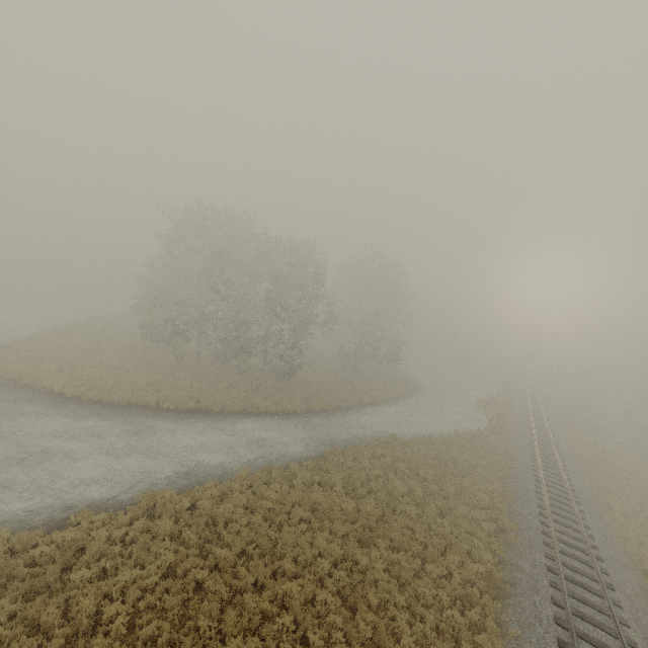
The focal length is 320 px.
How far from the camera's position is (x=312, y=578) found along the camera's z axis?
38.4 feet

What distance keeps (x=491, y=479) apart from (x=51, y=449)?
85.5ft

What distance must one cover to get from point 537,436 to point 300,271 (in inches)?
1152

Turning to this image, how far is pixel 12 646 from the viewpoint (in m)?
7.62

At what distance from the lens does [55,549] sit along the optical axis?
10.8 m

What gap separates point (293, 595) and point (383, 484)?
890 cm

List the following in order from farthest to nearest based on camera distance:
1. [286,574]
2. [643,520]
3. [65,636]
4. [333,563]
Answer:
1. [643,520]
2. [333,563]
3. [286,574]
4. [65,636]

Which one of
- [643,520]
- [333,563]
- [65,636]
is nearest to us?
[65,636]

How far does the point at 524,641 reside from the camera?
1060 cm

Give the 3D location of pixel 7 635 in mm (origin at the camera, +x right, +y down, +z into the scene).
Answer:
(-7732, 7609, 7918)

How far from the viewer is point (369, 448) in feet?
75.7

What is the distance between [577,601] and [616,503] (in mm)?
14063

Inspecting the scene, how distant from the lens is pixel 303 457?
20.3 meters

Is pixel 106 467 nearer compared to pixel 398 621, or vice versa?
pixel 398 621

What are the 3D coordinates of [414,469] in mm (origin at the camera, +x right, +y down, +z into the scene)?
(5856, 9389, 20938)

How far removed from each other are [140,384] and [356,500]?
18276 mm

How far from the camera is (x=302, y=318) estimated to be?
113 feet

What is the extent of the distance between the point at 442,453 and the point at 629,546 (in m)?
10.5

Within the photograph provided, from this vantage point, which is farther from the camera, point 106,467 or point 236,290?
point 236,290
